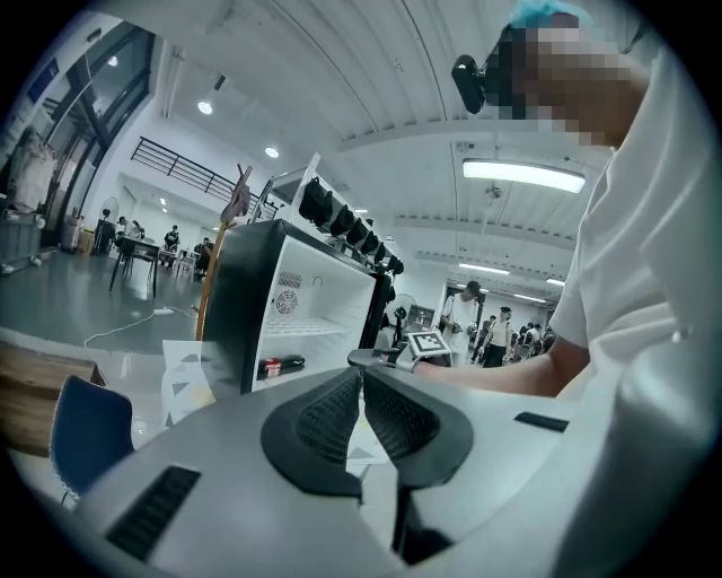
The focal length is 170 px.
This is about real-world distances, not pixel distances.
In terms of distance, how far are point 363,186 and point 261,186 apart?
8.168 feet

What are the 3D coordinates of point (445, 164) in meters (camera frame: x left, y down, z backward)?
(-0.984, -1.446, -1.613)

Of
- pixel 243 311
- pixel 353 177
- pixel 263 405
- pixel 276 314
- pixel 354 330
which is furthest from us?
pixel 353 177

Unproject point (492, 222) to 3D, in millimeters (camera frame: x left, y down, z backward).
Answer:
(-2224, -1100, -2357)

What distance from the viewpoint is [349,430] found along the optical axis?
0.090m

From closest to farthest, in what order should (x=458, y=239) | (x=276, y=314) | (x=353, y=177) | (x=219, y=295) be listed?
1. (x=219, y=295)
2. (x=276, y=314)
3. (x=353, y=177)
4. (x=458, y=239)

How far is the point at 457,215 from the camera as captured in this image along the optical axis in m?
2.552

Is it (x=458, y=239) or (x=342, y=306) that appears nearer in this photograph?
(x=342, y=306)

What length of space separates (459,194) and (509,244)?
5.612ft

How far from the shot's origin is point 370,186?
2460mm

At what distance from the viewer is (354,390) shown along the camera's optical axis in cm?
9.7

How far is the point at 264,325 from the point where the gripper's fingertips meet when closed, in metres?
0.234

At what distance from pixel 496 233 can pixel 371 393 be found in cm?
338.0

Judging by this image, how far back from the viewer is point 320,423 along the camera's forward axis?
0.068 metres

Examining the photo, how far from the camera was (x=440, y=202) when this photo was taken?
7.842 feet

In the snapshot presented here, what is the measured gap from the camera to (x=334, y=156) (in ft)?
5.787

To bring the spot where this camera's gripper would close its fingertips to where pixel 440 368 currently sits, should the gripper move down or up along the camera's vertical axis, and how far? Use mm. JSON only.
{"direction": "down", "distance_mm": 81}

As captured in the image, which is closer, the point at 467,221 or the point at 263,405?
the point at 263,405

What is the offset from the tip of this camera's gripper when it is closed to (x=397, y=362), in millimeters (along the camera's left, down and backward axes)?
(-52, 68, -149)

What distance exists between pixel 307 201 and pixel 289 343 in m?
0.813

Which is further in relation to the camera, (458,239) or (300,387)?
(458,239)

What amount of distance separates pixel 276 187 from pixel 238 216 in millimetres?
583

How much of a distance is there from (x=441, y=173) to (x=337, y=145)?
1304 mm

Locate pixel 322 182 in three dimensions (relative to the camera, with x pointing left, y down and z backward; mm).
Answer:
(257, -705, -1016)

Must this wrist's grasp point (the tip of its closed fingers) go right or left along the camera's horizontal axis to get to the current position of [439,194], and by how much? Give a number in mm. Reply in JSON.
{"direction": "right", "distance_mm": 1159}

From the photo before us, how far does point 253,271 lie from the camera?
0.272 meters

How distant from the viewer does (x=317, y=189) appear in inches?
37.49
